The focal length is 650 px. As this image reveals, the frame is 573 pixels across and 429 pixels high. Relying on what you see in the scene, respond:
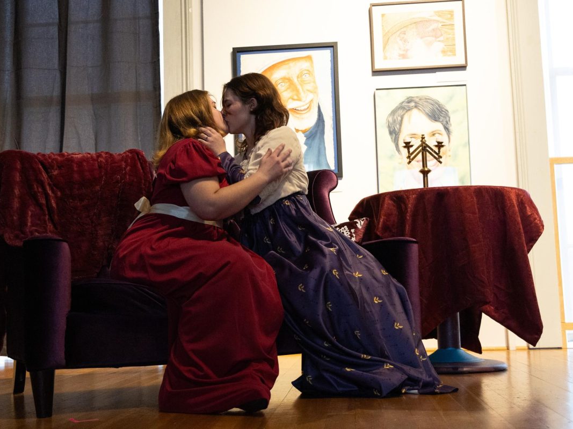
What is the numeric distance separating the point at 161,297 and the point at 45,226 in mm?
662

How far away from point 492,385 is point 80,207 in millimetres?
1644

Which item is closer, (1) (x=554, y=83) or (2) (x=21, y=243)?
(2) (x=21, y=243)

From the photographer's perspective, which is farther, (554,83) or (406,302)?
(554,83)

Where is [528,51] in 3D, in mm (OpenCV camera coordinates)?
(1454, -984, 3940)

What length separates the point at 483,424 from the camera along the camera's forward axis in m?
1.51

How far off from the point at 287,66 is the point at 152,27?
36.6 inches

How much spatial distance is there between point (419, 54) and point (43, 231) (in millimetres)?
2580

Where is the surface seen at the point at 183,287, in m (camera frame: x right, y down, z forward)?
(-0.29, 0.21, 1.85)

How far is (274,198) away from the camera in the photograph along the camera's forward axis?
2.17 meters

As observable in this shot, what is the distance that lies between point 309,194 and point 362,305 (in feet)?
2.44

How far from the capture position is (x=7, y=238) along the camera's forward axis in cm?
215

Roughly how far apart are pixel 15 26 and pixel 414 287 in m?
3.39

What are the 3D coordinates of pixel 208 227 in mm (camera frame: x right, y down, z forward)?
(-244, 40, 2048)

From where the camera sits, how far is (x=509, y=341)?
3779mm

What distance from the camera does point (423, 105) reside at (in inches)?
156

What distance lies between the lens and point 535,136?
388 centimetres

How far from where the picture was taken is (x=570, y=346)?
389 cm

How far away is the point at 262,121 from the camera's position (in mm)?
2302

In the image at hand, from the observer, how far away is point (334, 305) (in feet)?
6.62

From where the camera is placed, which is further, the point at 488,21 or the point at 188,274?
the point at 488,21
